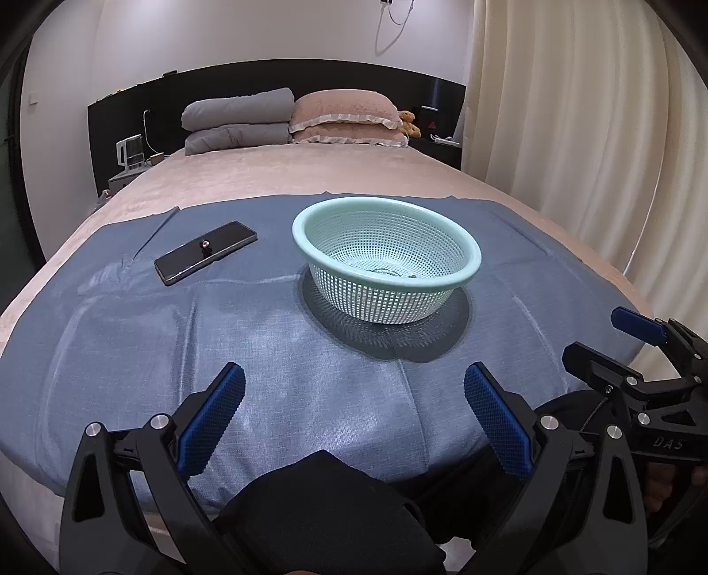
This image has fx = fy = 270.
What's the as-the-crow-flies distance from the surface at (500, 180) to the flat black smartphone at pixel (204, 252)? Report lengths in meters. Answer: about 1.676 m
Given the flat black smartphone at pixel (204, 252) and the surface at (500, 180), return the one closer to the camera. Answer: the flat black smartphone at pixel (204, 252)
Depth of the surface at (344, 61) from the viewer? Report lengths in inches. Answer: about 54.8 in
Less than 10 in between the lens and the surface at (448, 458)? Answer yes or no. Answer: yes
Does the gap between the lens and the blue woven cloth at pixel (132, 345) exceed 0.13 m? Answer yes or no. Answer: yes
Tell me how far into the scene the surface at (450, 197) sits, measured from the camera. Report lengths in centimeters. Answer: about 65.0 cm
